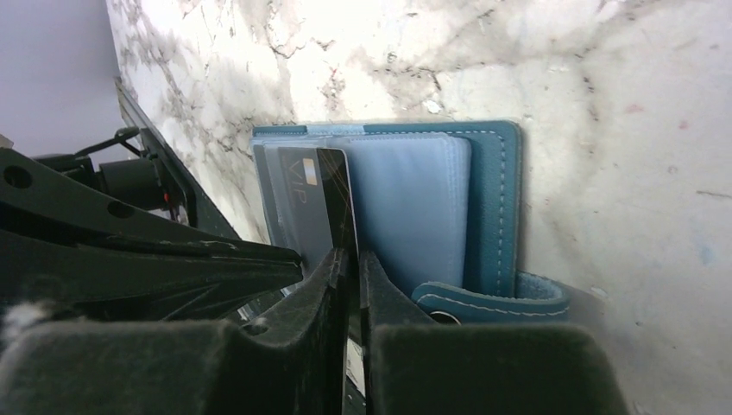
Q: How much distance separates the camera from the point at (699,41)?
A) 64mm
B) 39mm
A: A)
Q: How much distance separates the camera from the point at (400,45)?
A) 117mm
B) 77mm
A: A)
Q: How much distance separates the camera from the point at (29,25)?
A) 512mm
B) 313mm
A: A)
Q: How much distance separates the camera from the point at (550,222)?
A) 92mm
B) 168mm
A: A)
